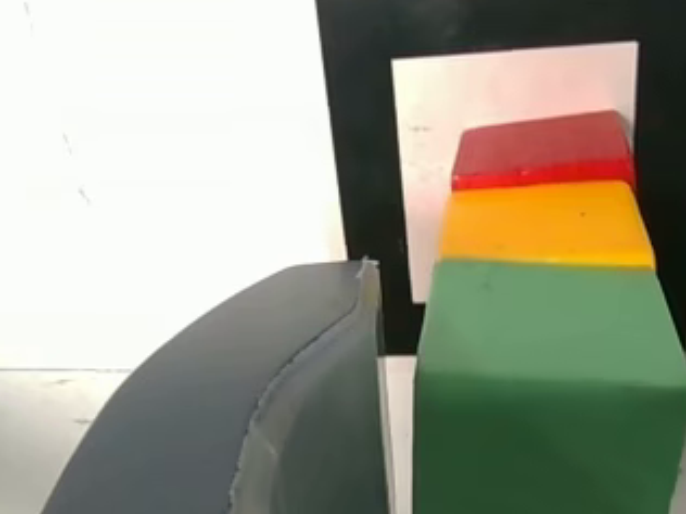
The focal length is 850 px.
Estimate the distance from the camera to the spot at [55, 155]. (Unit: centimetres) Its depth is about 25.3 centimetres.
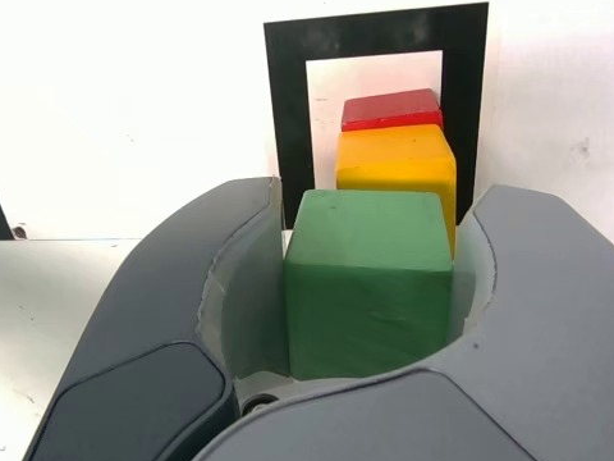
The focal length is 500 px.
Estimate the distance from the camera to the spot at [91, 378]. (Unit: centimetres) Its depth is about 6.9 centimetres.
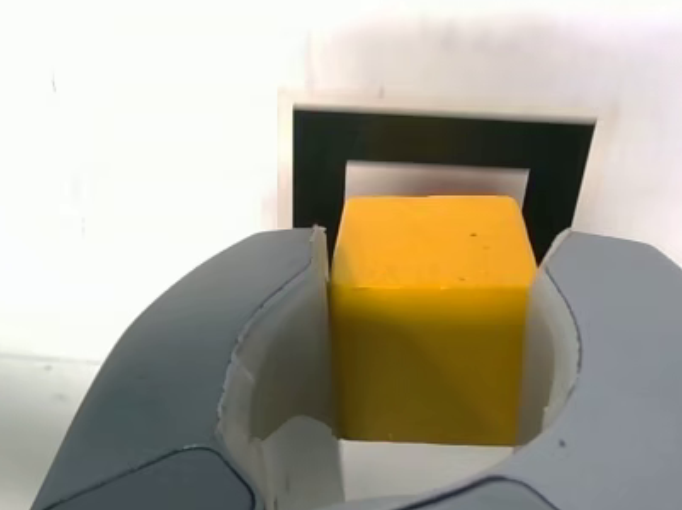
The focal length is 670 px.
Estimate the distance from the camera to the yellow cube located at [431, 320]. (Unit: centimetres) Its depth is about 11.9 centimetres.
